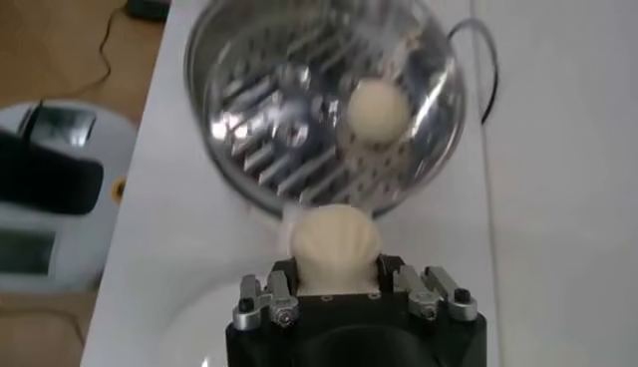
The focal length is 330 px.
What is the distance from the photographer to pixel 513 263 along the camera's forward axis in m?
0.542

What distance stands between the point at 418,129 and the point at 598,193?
1.449ft

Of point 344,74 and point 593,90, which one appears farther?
point 593,90

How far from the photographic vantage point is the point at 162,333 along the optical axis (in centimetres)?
43.8

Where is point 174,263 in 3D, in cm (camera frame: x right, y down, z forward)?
(-21.0, 10.6, 46.8)

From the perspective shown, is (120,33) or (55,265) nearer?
(55,265)

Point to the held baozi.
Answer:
(332, 243)

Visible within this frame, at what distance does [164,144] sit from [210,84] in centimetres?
18.0

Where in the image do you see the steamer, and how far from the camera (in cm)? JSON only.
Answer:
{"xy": [262, 121], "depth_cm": 39.1}

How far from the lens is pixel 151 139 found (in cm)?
51.1

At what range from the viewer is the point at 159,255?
1.532 feet

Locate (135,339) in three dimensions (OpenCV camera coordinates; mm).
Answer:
(-248, 199, 432)

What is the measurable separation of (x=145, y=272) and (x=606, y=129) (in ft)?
2.777

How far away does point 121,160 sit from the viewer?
0.973 meters

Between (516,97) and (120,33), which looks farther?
(120,33)

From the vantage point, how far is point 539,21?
657mm

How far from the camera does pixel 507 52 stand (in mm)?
629

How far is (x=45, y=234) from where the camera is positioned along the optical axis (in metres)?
0.869

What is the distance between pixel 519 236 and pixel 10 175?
1083mm
